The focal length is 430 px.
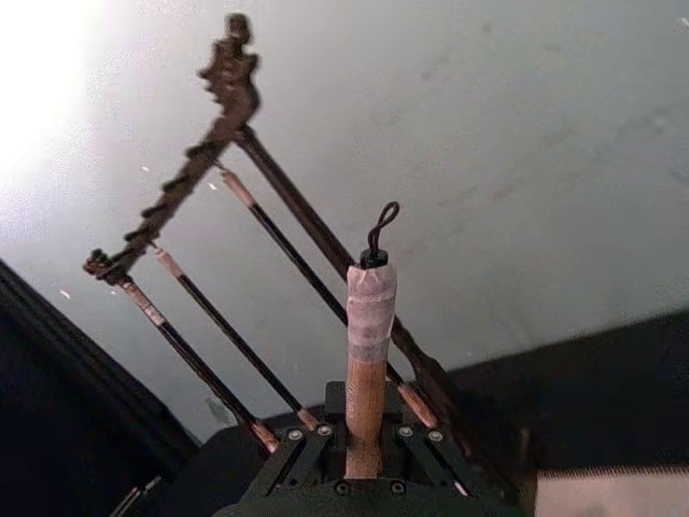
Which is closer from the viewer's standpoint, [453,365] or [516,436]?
[516,436]

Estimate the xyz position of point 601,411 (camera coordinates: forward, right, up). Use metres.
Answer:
(0.327, 0.202, -0.119)

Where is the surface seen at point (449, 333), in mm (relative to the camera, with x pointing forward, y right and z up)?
(492, 125, -86)

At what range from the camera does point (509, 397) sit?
0.41 meters

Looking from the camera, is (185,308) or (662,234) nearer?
(662,234)

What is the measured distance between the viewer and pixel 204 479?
0.77m

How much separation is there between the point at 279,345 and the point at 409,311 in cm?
25.2

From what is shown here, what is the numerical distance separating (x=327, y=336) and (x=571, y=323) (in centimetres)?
31.1

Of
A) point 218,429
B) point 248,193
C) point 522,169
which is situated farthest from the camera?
point 218,429

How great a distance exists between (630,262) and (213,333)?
2.015 feet

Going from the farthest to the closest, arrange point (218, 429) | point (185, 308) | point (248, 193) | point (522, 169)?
point (218, 429) → point (185, 308) → point (522, 169) → point (248, 193)

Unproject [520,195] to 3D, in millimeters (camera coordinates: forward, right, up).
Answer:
(370, 156, 56)

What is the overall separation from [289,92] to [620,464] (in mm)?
408

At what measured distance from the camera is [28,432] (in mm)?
874

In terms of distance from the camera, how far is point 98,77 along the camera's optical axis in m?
0.52

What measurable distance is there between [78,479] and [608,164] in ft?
3.60

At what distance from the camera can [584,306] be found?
1.306 feet

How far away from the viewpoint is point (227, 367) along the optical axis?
0.78m

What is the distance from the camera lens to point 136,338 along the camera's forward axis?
888 mm

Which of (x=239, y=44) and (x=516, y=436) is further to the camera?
(x=516, y=436)

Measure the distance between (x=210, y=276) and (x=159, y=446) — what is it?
57.4cm

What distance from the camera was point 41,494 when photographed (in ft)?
2.78

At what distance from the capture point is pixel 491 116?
1.133ft
